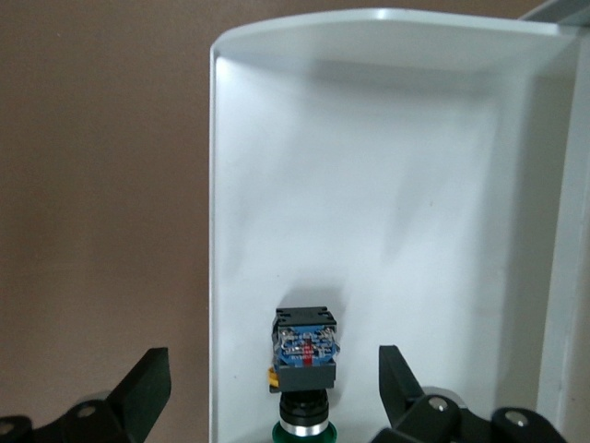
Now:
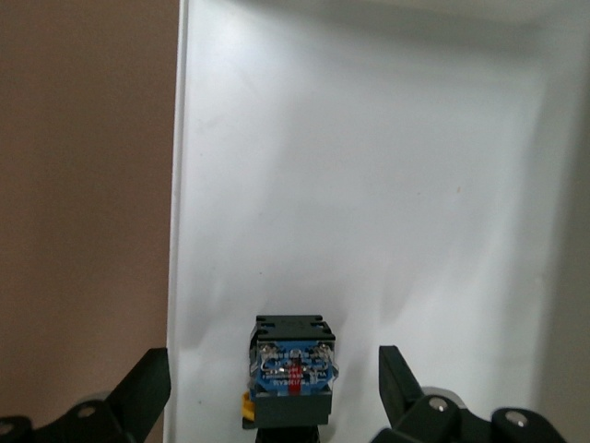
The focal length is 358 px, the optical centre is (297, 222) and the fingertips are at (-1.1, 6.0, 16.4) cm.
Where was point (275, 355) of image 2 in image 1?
[292, 337]
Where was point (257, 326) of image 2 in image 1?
[277, 316]
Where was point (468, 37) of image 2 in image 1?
[432, 84]
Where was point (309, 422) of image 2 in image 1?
[319, 386]
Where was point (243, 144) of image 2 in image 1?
[261, 178]
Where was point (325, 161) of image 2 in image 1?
[325, 187]
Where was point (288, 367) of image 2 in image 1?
[302, 346]
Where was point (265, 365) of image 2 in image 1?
[284, 344]
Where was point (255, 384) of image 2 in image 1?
[278, 359]
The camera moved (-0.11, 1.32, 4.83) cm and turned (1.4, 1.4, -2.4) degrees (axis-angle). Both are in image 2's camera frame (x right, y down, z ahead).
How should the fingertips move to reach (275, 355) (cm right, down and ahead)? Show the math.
Match in image 1: (292, 337)
Lens distortion: small
With the camera's turn undone = (292, 337) rotated by (-1.4, -1.4, 2.4) degrees = (278, 346)
Parallax in y = 346 - 355 = -9 px, too small to triangulate
Depth: about 14.6 cm
Right of the camera = (x - centre x) * depth / focal length = (275 - 297) * 14.6 / 358 = -0.9 cm
Down from the camera = (y - centre y) * depth / focal length = (355 - 222) * 14.6 / 358 = 5.4 cm
From the fingertips = (right, down, depth) - fingertips = (-0.9, 5.4, 14.6) - (-1.1, 6.0, 16.4) = (0.2, -0.6, -1.8) cm
Is that point where the fingertips would close? yes
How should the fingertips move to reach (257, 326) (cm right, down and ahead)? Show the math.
Match in image 1: (277, 316)
Lens distortion: small
With the camera's turn undone = (277, 316) rotated by (-1.4, -1.4, 2.4) degrees = (264, 324)
Parallax in x = 264 - 257 = 7 px, too small to triangulate
Depth: about 15.9 cm
Right of the camera = (x - centre x) * depth / focal length = (257 - 297) * 15.9 / 358 = -1.8 cm
Down from the camera = (y - centre y) * depth / focal length = (326 - 222) * 15.9 / 358 = 4.6 cm
From the fingertips = (right, down, depth) - fingertips = (-1.8, 4.6, 15.9) - (-1.1, 6.0, 16.4) = (-0.7, -1.4, -0.5) cm
Is that point where the fingertips would close? maybe
